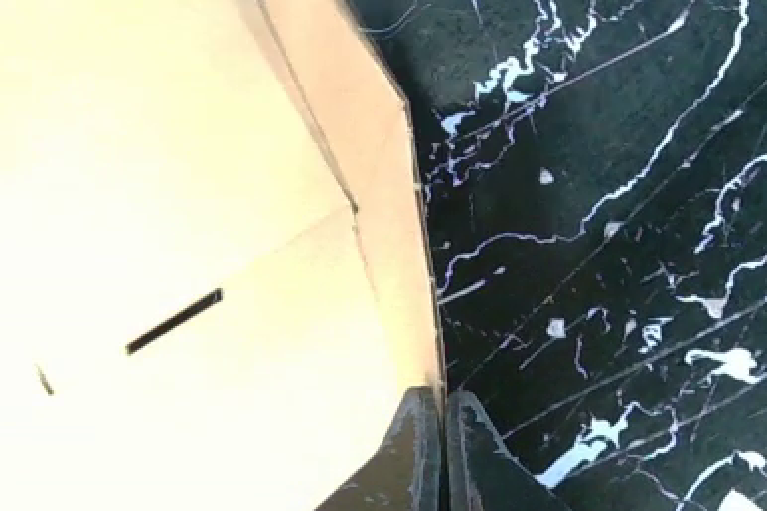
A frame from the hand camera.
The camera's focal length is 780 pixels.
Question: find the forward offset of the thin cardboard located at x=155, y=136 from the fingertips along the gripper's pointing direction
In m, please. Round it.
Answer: 0.12 m.

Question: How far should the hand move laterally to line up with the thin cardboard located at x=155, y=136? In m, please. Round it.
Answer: Left by 0.09 m.

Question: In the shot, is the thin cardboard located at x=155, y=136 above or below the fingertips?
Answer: Above.

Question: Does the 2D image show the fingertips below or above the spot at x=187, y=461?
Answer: Above.

